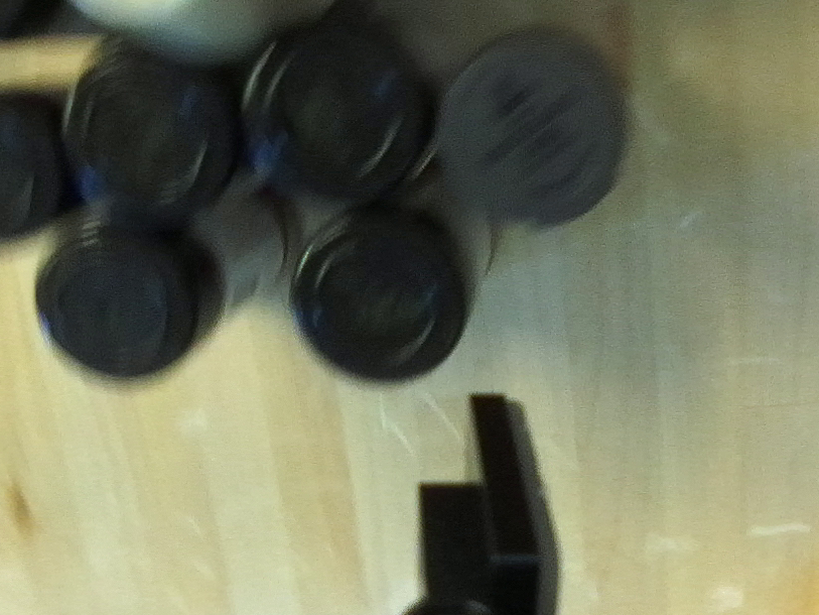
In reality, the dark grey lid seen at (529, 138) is 41 mm wide.
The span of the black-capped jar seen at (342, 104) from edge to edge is 45 mm.
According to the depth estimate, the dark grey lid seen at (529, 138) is 233 mm from the camera.
